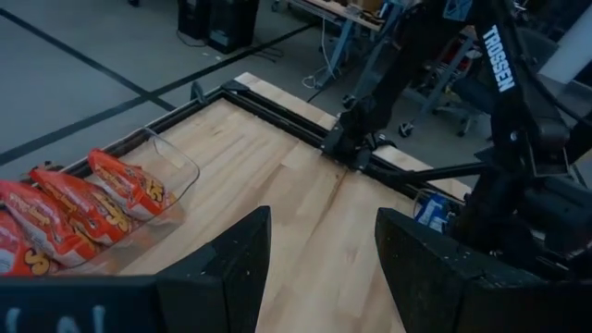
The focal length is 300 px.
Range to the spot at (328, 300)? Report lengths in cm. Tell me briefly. Estimated at 49.0cm.
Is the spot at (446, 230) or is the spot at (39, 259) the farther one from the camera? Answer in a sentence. I think the spot at (446, 230).
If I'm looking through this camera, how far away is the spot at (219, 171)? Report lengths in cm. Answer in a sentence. It's 62.2cm away.
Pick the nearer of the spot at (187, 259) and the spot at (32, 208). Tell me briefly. Going with the spot at (187, 259).
